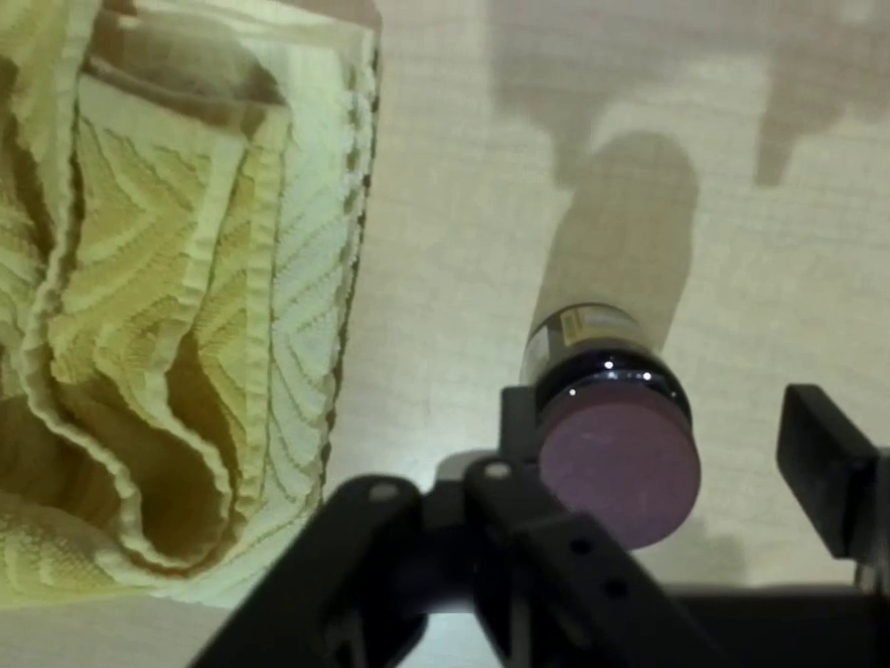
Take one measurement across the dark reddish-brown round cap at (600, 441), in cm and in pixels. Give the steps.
Physical size ≈ 4.0 cm
Endpoints: (549, 405), (692, 505)
Size in pixels = sqrt((692 - 549)^2 + (505 - 405)^2) = 174 px
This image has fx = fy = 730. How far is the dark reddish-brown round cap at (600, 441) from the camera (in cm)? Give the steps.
Depth = focal length * physical size / size in pixels = 730 * 4.0 / 174 = 16.8 cm
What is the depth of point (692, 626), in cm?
7.9
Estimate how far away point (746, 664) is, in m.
0.082
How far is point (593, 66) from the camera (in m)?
0.233
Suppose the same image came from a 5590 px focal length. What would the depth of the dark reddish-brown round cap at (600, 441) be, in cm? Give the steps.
Depth = focal length * physical size / size in pixels = 5590 * 4.0 / 174 = 128.5 cm
